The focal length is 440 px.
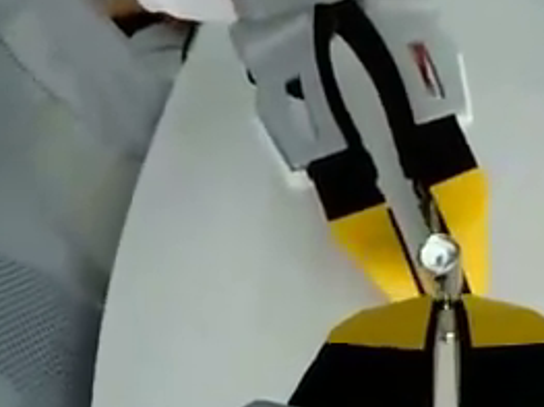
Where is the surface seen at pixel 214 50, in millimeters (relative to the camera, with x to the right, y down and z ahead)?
(-57, -132, 378)

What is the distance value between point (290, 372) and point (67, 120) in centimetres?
22.9

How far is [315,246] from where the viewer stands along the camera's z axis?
218 mm

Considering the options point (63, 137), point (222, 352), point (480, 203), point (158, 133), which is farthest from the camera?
point (158, 133)

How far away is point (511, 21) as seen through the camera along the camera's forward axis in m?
0.270

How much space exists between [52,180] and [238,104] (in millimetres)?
149

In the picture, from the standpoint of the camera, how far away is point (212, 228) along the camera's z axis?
250 mm

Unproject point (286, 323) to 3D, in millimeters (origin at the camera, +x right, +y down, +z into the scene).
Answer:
(4, 55, 199)

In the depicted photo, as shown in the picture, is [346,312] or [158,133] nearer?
[346,312]

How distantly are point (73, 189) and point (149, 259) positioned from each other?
3.49 inches

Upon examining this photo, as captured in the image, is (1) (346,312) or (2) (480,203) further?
(1) (346,312)

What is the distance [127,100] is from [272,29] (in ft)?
0.684

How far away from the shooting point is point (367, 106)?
26.7 centimetres

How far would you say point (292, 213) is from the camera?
23.5cm

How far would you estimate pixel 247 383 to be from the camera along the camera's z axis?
0.188 m

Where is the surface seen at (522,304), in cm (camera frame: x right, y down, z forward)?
(9.9, 4.7, 16.0)

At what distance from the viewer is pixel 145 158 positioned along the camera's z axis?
1.105ft

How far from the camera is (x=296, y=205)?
0.237 metres

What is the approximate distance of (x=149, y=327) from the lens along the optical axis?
22.4 cm

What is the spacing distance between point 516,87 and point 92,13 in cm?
32.2

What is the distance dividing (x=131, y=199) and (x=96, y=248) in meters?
0.048

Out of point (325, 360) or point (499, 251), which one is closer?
point (325, 360)

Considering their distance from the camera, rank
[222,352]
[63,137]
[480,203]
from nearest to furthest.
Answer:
[480,203] < [222,352] < [63,137]
